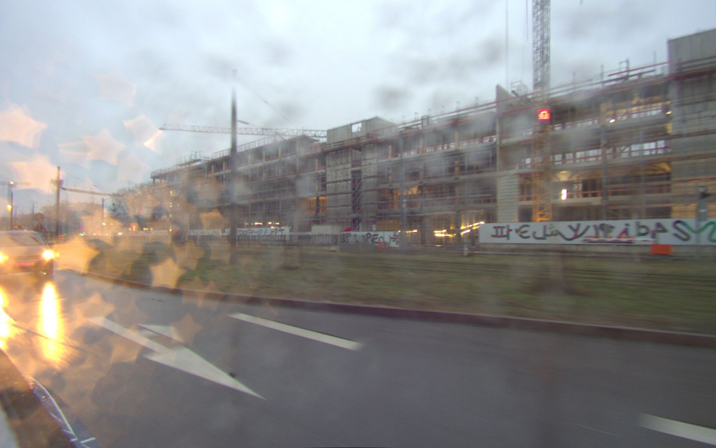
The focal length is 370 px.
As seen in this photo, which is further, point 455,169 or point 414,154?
point 414,154

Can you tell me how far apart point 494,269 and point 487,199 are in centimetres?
3670

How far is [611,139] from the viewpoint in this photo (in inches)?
1593

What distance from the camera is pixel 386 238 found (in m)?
50.9

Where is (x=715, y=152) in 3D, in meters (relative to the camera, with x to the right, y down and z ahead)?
(31.91, -5.97, 32.68)

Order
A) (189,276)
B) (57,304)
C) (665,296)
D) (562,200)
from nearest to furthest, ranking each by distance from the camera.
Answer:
(57,304) < (665,296) < (189,276) < (562,200)

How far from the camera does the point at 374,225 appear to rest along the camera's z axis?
51680mm

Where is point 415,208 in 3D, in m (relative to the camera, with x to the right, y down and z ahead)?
(10.03, -2.29, 59.57)

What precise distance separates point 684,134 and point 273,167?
63163 millimetres

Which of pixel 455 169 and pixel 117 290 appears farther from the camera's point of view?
pixel 455 169

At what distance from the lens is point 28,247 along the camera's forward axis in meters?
13.2

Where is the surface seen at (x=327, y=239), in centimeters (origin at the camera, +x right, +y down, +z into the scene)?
(-369, 246, 5599)

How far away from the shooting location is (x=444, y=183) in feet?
157

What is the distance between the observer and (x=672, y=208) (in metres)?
40.9

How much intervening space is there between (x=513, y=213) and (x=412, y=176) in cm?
2337

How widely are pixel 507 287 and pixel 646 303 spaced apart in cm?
305

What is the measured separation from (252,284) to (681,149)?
4147 cm

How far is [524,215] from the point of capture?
4786 cm

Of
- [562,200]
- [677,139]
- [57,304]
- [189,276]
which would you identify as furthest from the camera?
[562,200]

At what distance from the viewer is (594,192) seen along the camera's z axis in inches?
1520

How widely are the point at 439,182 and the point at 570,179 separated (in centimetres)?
1547

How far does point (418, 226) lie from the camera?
53827mm

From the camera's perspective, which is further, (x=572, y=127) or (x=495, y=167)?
(x=495, y=167)
